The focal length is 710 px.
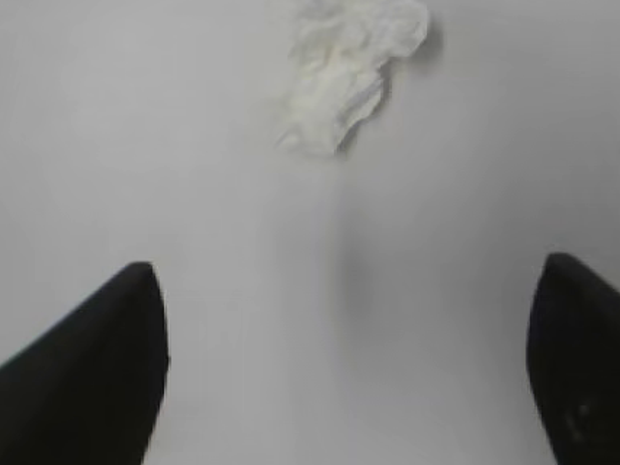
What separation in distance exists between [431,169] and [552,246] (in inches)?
1.89

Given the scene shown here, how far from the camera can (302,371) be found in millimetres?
240

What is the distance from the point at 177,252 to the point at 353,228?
5.6cm

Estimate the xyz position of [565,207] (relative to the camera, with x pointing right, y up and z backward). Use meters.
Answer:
(0.084, 0.008, -0.229)

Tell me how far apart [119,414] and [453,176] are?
0.149m

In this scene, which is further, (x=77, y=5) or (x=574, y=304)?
(x=77, y=5)

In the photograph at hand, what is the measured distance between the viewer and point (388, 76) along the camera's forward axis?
0.725 feet

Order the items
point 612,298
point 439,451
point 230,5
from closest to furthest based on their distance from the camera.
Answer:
point 612,298 → point 230,5 → point 439,451

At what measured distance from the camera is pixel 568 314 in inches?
4.07

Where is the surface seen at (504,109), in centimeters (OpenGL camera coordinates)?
(6.2, 3.9, -22.2)

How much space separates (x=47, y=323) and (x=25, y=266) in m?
0.019

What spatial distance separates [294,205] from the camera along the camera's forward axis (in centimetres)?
22.8

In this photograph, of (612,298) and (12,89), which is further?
(12,89)

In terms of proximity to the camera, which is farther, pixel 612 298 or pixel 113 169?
pixel 113 169

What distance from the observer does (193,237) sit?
230 millimetres

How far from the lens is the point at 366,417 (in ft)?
0.799

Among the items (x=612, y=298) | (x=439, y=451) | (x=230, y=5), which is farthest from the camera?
(x=439, y=451)

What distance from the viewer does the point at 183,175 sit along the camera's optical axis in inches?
8.92

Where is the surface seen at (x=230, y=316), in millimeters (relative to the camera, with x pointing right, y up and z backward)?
(-26, -27, -236)

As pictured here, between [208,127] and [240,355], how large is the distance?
75mm

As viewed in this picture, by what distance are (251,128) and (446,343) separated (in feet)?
0.313

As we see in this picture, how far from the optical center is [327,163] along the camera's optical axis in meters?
0.226

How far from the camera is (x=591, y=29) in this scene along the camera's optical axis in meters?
0.217
